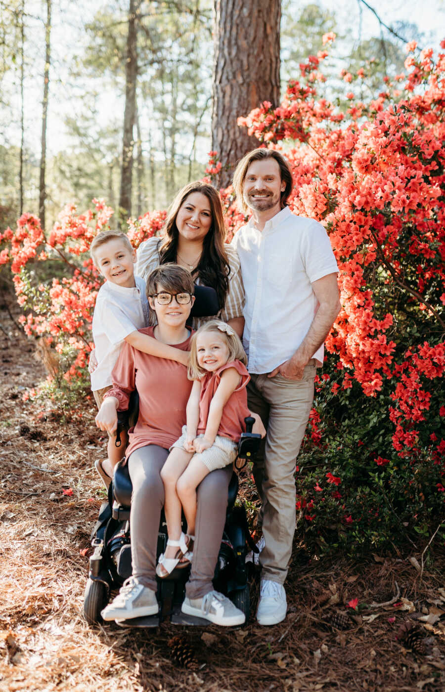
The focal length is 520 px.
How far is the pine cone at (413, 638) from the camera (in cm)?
237.9
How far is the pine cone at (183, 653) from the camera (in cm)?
225.8
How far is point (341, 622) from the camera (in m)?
2.543
